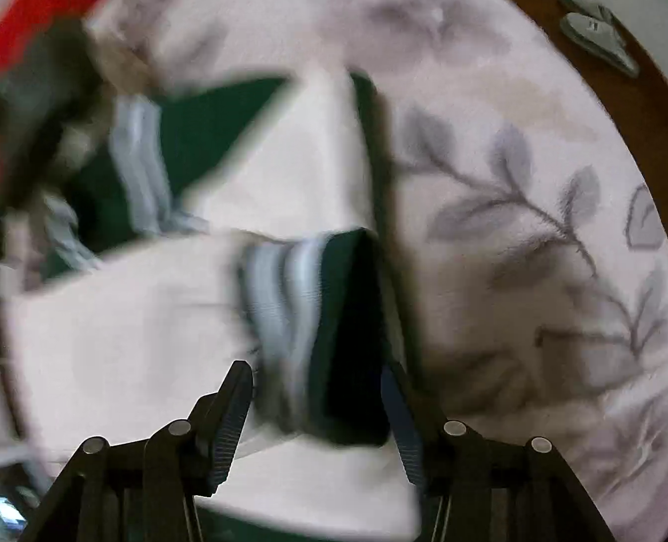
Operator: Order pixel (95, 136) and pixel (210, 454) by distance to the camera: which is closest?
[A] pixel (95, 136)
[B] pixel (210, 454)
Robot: B
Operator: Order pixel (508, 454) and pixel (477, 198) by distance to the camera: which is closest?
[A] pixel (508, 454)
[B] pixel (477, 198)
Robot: A
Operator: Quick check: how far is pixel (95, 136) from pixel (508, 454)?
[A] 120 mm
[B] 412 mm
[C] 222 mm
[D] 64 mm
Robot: B
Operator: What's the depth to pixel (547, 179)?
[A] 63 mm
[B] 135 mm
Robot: B
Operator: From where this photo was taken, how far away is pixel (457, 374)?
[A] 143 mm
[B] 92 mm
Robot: A
